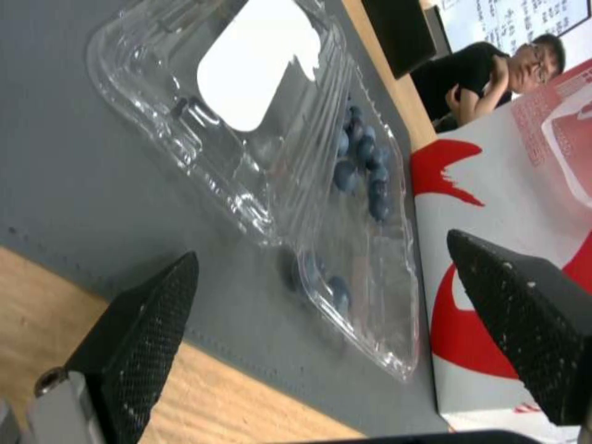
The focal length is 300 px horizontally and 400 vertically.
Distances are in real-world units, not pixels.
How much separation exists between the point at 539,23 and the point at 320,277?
2.972 metres

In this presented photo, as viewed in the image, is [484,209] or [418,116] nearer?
[484,209]

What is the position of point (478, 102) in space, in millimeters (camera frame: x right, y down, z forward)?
(926, -477, 1475)

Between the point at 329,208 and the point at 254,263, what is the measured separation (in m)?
0.088

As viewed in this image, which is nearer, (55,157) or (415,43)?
(55,157)

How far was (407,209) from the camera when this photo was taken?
1.274ft

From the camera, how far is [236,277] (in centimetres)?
13.8

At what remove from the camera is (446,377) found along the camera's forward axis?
0.973ft

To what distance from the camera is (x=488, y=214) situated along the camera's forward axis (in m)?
0.323

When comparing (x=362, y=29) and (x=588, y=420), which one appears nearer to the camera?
(x=588, y=420)

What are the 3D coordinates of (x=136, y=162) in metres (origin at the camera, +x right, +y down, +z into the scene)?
(-0.060, -0.019, 0.113)

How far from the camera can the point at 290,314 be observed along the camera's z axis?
0.161 metres

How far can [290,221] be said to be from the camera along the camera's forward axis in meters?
0.180

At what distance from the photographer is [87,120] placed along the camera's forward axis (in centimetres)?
10.3

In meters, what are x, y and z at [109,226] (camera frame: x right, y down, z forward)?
(-0.063, -0.001, 0.101)

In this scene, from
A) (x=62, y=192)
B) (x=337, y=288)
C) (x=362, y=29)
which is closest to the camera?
(x=62, y=192)

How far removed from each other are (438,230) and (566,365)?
320 mm

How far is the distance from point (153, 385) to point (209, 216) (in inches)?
2.47

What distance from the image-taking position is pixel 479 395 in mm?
273

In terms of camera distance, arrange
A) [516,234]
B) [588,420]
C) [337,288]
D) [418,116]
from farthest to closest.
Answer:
[418,116]
[516,234]
[337,288]
[588,420]

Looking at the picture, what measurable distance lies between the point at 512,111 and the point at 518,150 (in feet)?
0.167

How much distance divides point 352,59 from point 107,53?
30.1cm

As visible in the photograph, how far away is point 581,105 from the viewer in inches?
11.76
